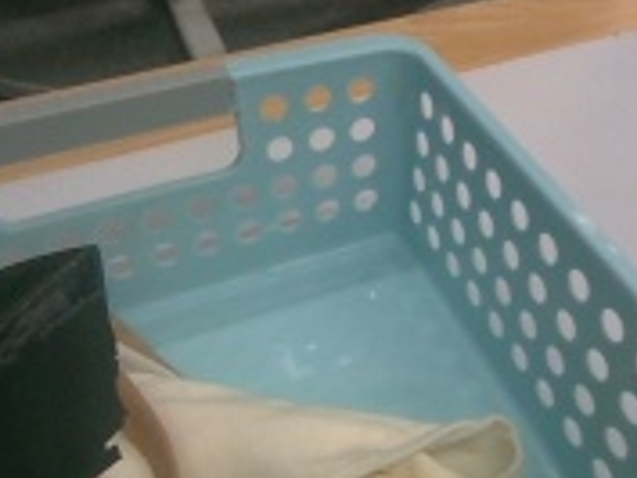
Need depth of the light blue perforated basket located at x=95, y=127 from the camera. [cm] 25.1
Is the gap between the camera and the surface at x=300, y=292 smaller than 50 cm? yes
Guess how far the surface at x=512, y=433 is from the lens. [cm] 21.4
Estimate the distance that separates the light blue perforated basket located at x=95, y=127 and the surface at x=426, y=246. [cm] 12.1
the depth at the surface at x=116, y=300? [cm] 28.9
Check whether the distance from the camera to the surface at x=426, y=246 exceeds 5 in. yes
